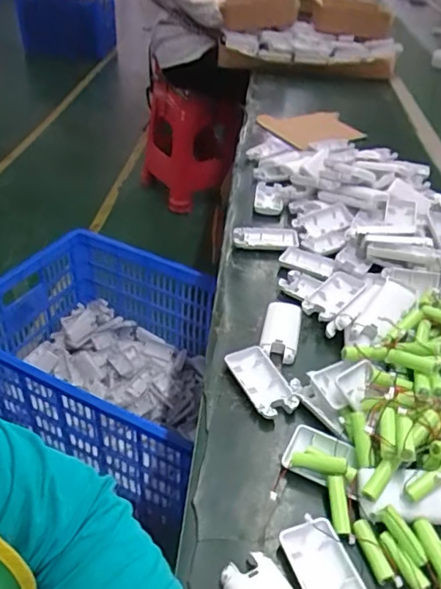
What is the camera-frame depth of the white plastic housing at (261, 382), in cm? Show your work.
Edges: (246, 348), (290, 414)
Actual span across the view ~ 8.5 cm
Span in the image = sqrt((290 - 246)**2 + (414 - 348)**2) = 79 px
Focal length ~ 530 px
Distance from the camera = focal length * actual span / span in the image = 530 * 8.5 / 79 = 57.0 cm
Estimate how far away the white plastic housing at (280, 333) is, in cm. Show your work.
Edges: (294, 304), (283, 364)
Actual span across the view ~ 7.5 cm
Span in the image = sqrt((294 - 283)**2 + (364 - 304)**2) = 61 px
Distance from the camera = focal length * actual span / span in the image = 530 * 7.5 / 61 = 65.2 cm
